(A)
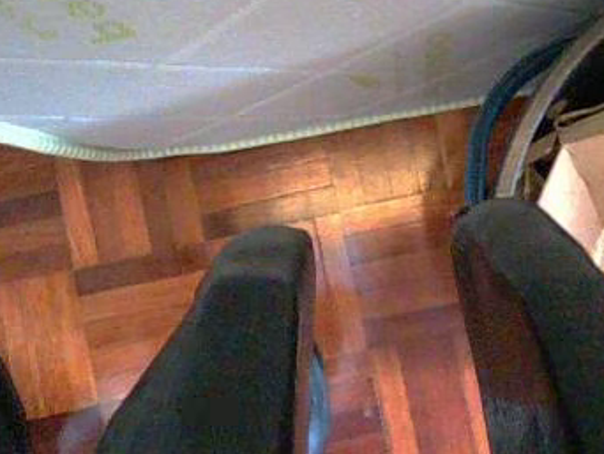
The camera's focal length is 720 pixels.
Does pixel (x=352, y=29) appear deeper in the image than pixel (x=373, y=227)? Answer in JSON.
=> {"value": false}
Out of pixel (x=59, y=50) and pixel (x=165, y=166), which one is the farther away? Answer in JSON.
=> {"value": "pixel (x=165, y=166)"}
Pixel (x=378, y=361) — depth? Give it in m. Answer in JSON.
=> {"value_m": 0.646}
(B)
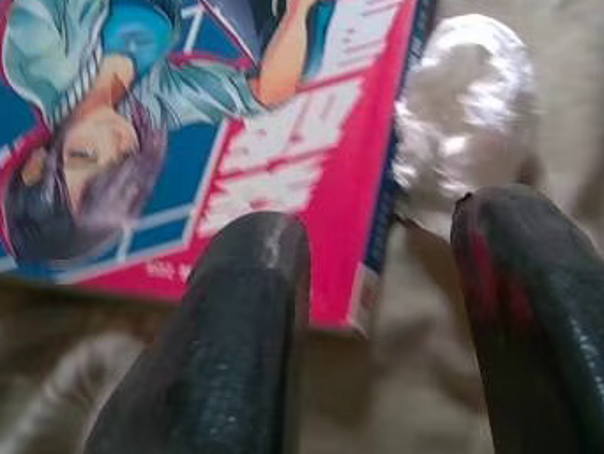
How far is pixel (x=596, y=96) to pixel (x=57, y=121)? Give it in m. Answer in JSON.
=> {"value_m": 0.153}
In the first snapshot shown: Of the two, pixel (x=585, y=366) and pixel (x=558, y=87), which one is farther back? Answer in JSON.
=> {"value": "pixel (x=558, y=87)"}
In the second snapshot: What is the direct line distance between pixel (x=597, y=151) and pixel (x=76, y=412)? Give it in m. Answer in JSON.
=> {"value_m": 0.157}
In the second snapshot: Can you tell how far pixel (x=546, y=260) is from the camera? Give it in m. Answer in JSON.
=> {"value_m": 0.073}
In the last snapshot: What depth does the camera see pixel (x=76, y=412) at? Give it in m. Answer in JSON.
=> {"value_m": 0.201}
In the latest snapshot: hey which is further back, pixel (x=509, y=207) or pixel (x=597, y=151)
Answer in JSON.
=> {"value": "pixel (x=597, y=151)"}
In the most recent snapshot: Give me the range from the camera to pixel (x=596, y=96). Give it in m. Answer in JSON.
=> {"value_m": 0.181}
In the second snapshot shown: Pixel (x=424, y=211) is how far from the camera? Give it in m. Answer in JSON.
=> {"value_m": 0.175}
